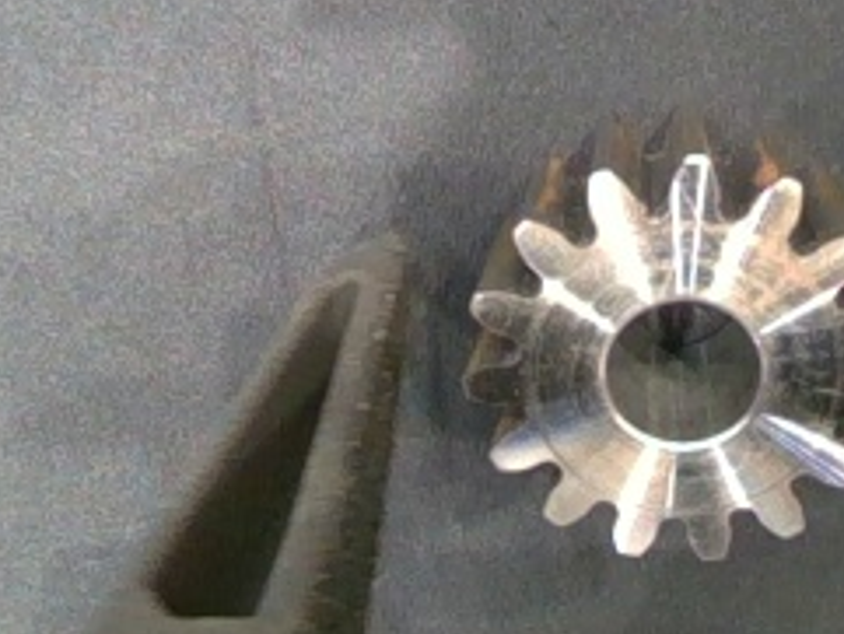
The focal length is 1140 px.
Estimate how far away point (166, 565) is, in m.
0.081
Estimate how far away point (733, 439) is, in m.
0.107
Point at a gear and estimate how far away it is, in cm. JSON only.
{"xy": [674, 369], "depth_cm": 10.9}
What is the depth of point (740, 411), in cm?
10.7
